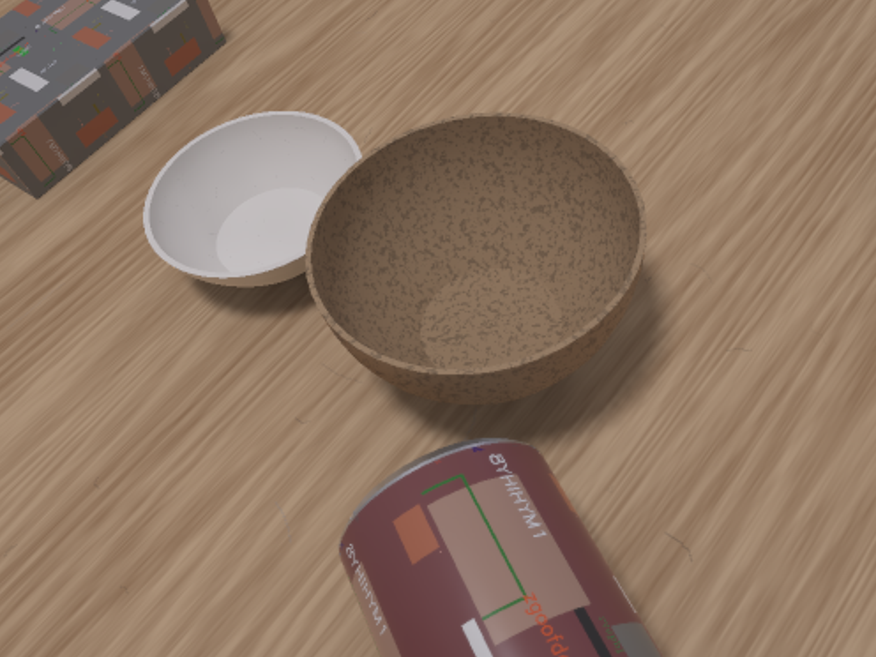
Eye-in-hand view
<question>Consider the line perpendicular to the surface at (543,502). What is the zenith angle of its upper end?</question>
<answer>45 deg</answer>
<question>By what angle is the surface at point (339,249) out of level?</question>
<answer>75 deg</answer>
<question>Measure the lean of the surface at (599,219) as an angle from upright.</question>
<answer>24 deg</answer>
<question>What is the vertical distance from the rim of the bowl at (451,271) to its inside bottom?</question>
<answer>5.2 cm</answer>
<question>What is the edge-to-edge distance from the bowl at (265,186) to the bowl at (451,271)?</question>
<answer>1.4 cm</answer>
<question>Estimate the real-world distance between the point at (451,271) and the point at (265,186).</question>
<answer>10.5 cm</answer>
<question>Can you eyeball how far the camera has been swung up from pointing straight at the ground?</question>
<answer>37 deg</answer>
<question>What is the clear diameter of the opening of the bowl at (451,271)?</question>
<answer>10.7 cm</answer>
